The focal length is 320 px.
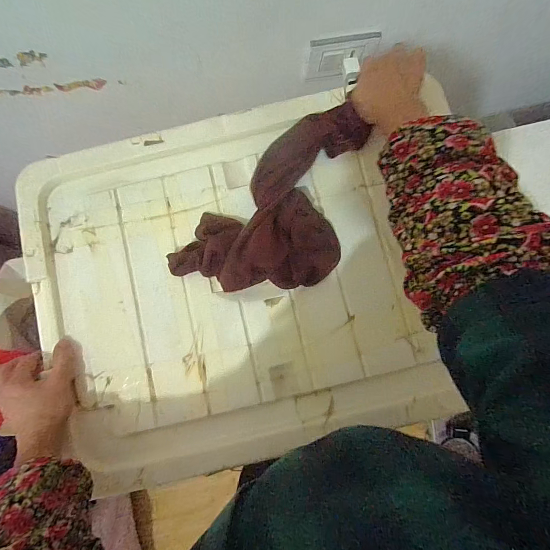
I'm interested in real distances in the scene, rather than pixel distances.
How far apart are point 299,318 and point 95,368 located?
0.276 m

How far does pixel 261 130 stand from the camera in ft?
1.483

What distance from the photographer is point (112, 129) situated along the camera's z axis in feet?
1.959

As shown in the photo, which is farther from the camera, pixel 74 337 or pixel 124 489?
pixel 74 337

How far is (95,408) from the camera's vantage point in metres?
0.412

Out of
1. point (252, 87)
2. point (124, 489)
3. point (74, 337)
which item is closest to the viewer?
point (124, 489)

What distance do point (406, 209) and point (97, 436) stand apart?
451 millimetres

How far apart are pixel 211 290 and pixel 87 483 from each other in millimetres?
254

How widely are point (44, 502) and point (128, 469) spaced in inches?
4.23

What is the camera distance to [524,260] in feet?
0.720

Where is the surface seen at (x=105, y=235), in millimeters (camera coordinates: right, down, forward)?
(-234, -55, 440)

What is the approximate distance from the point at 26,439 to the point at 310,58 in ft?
2.208

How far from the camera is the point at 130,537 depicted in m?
0.366

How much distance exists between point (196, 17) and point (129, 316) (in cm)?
48.1

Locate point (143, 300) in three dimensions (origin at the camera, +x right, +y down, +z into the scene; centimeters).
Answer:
(-17.8, 3.4, 43.2)

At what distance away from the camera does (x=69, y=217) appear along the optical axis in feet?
1.473

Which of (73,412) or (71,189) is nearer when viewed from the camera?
(73,412)

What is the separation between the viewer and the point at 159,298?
43.1cm

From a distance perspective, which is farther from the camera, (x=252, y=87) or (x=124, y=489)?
(x=252, y=87)

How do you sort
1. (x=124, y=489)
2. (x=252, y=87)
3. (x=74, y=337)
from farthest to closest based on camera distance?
(x=252, y=87) → (x=74, y=337) → (x=124, y=489)

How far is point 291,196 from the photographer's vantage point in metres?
0.413

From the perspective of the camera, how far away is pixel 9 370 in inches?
15.68

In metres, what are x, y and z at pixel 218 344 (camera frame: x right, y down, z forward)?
(-0.075, 0.092, 0.423)
